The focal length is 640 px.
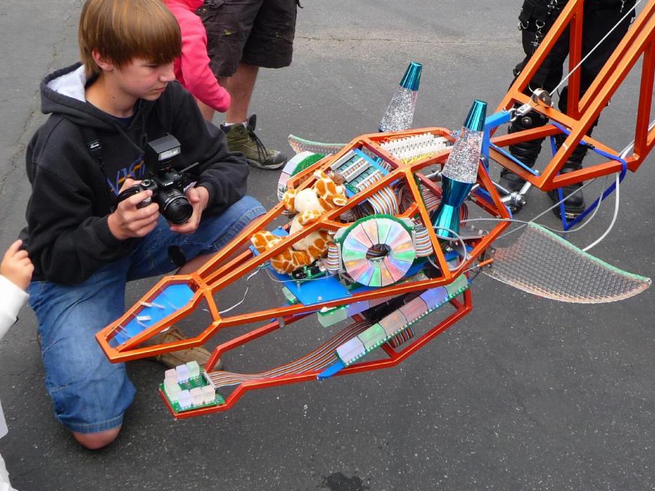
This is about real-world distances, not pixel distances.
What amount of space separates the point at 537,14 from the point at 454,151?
5.27ft

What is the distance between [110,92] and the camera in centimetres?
180

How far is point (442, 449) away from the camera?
202 cm

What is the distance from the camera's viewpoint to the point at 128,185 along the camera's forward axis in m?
1.67

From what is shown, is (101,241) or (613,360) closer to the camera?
(101,241)

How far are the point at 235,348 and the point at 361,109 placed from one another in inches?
82.8

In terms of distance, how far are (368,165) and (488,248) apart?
42 cm

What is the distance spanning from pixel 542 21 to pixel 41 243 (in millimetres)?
2222

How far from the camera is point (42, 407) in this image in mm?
2040

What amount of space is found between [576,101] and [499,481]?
52.9 inches

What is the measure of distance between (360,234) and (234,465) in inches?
35.0

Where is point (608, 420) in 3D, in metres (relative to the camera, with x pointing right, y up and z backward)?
(0.94, -0.59, -2.17)

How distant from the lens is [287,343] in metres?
2.35

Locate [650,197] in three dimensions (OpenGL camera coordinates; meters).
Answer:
(1.69, 0.25, -3.37)

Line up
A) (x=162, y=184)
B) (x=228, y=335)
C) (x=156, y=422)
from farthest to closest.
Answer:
(x=228, y=335) → (x=156, y=422) → (x=162, y=184)

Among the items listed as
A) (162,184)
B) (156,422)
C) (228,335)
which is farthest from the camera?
(228,335)

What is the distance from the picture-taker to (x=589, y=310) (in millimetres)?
2636

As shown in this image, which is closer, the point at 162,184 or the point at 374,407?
the point at 162,184

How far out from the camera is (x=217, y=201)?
2.08 m

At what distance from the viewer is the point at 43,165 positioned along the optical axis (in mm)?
1700

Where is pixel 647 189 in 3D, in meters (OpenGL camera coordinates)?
(1.71, 0.30, -3.44)

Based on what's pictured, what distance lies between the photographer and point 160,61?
5.56 feet
